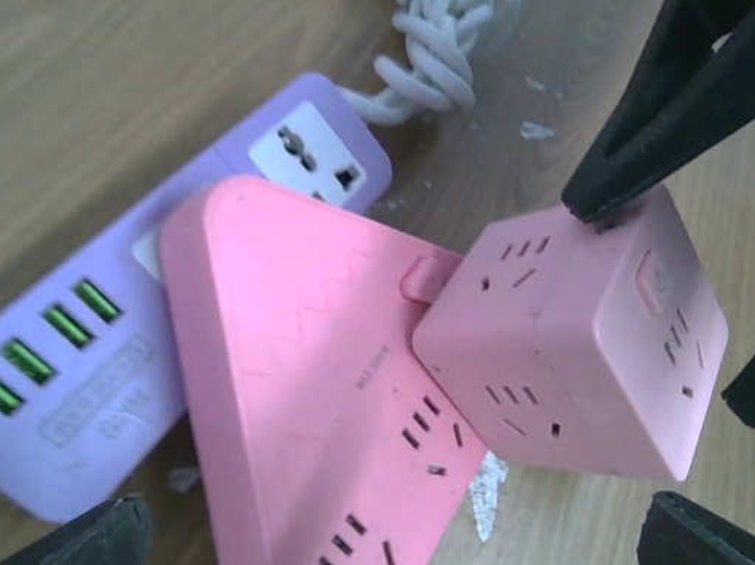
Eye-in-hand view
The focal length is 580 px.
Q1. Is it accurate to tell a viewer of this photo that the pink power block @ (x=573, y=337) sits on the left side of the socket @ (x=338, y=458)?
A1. no

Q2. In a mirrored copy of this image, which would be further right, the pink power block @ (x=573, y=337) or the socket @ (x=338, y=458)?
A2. the socket

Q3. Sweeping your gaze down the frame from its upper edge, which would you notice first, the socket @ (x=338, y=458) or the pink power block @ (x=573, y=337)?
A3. the pink power block

